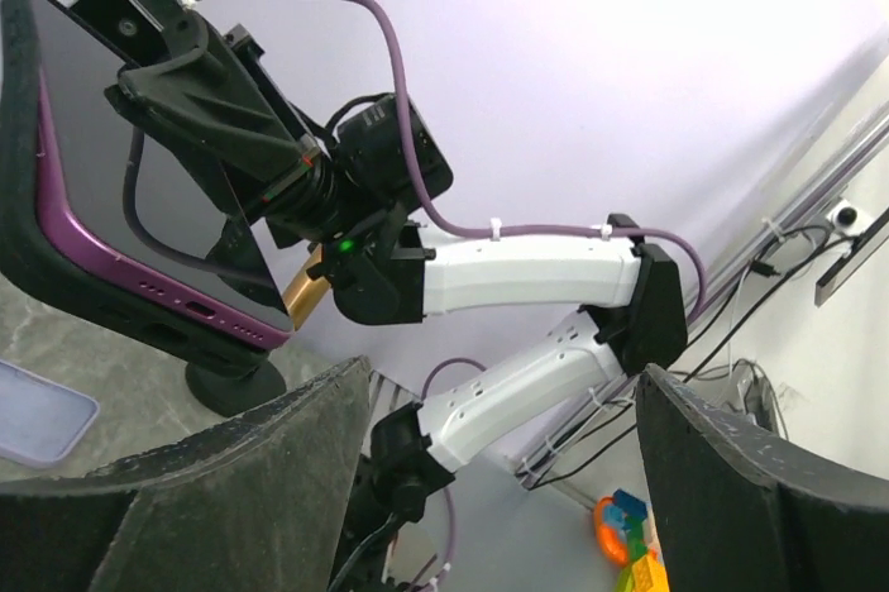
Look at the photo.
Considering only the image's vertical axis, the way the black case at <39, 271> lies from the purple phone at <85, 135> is down.
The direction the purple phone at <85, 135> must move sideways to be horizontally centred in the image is right.
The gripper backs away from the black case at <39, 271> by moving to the right.
